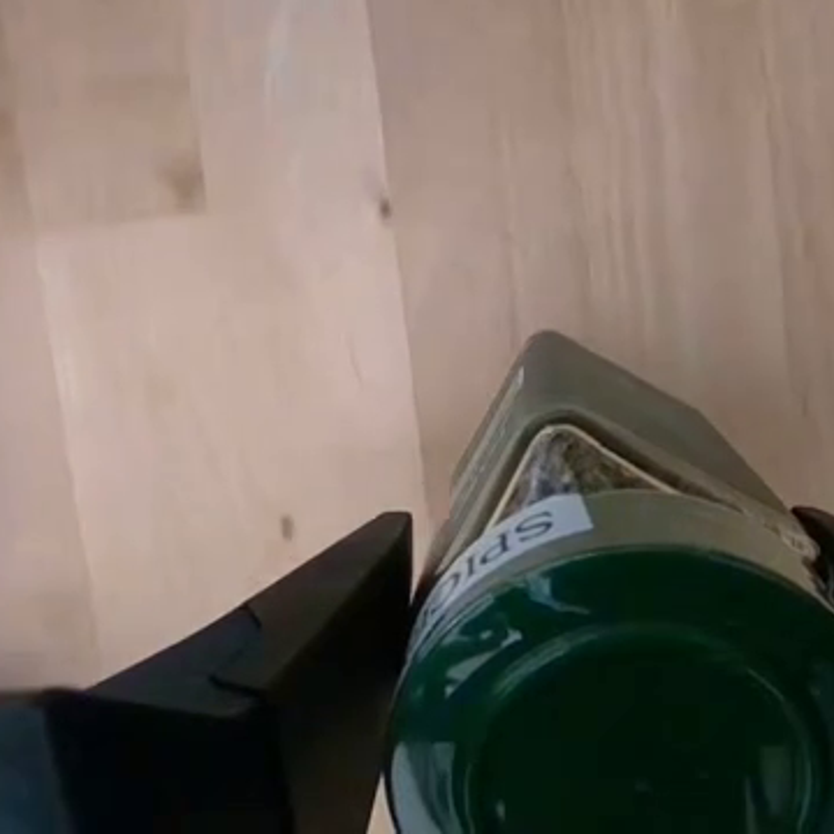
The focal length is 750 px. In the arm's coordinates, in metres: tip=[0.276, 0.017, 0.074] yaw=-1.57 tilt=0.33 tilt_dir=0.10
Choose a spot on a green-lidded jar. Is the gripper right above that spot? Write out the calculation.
Green-lidded jar: pixel (635, 675)
Where the gripper would land: (598, 556)
Offset right in the picture ~ 0.001 m
Offset up in the picture ~ -0.001 m
Picture right, in the arm's axes = (cos(yaw), sin(yaw)) = (cos(-1.57), sin(-1.57)) = (0.001, -1.000)
Picture up, in the arm's axes = (-sin(yaw), cos(yaw)) = (1.000, 0.001)
Move = offset right * picture right + offset up * picture up = 0.001 * (0.001, -1.000) + (-0.001) * (1.000, 0.001) = (-0.001, -0.001) m
New position = tip + move = (0.276, 0.017) + (-0.001, -0.001) = (0.275, 0.016) m
Distance to move = sqrt((-0.001)**2 + (-0.001)**2) = 0.001 m
Lined up (within 0.02 m)? 0.001 < 0.02, so yes
